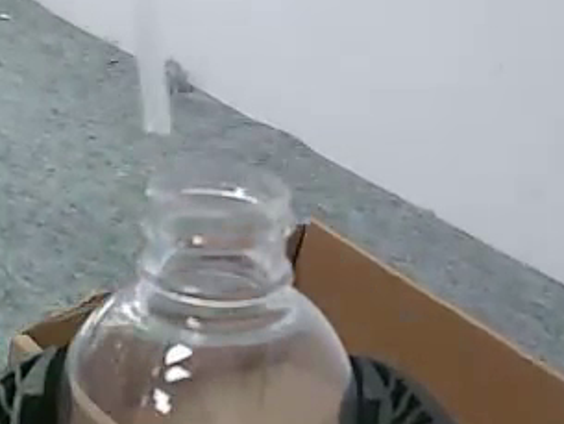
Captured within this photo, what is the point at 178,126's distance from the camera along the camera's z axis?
54.6cm

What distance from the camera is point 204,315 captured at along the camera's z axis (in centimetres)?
10.9

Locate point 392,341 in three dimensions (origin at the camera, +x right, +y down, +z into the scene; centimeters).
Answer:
(4.6, 5.3, 35.0)

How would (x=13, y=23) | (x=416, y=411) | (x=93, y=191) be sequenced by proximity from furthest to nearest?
(x=13, y=23) → (x=93, y=191) → (x=416, y=411)

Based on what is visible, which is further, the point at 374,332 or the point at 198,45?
the point at 198,45

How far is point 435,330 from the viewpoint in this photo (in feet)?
1.101

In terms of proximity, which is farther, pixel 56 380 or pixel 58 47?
pixel 58 47

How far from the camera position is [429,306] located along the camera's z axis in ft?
1.100

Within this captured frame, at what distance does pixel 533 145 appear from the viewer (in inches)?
19.23

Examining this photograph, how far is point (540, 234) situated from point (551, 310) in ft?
0.169

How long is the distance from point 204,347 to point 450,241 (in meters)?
0.411

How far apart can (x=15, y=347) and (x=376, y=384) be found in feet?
0.530

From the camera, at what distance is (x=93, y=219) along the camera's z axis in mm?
419

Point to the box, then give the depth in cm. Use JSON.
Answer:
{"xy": [468, 373], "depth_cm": 33.0}

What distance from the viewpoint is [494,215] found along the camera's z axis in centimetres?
51.2

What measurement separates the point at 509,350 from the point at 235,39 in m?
0.337

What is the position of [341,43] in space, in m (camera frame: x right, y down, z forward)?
(0.038, -0.108, 0.537)

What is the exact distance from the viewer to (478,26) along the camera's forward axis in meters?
0.487
